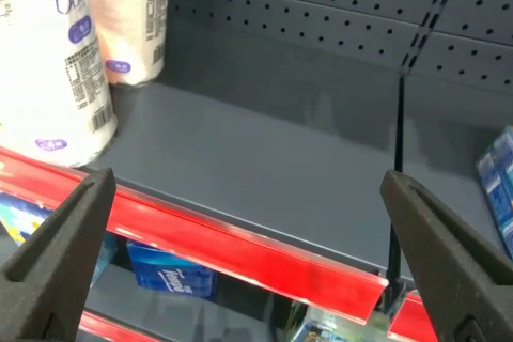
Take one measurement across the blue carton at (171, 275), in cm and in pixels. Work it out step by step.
Real size ≈ 15.7 cm
Edge pixels: (131, 261), (214, 291)
Apparent size = √((214 − 131)² + (291 − 261)²) = 88 px
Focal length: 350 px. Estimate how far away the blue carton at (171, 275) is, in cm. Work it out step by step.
Distance from the camera = focal length × real size / apparent size = 350 × 15.7 / 88 = 62.4 cm
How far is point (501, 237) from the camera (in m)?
0.287
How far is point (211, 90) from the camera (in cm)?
38.3
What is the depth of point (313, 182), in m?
0.309
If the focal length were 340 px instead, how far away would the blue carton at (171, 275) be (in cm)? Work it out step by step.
Distance from the camera = focal length × real size / apparent size = 340 × 15.7 / 88 = 60.7 cm
